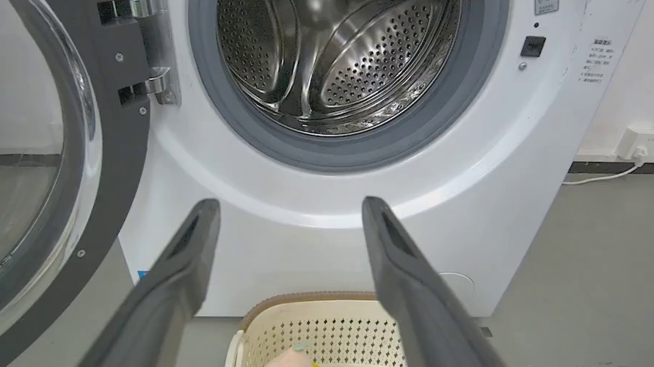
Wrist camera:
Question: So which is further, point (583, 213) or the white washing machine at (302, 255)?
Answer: point (583, 213)

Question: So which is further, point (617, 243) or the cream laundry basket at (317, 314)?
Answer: point (617, 243)

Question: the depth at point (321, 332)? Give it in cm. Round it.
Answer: roughly 53cm

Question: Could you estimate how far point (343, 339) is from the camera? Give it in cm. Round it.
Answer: roughly 54cm

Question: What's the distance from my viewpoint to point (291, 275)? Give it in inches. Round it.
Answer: roughly 21in

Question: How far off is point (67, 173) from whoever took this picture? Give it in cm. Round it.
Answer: roughly 28cm

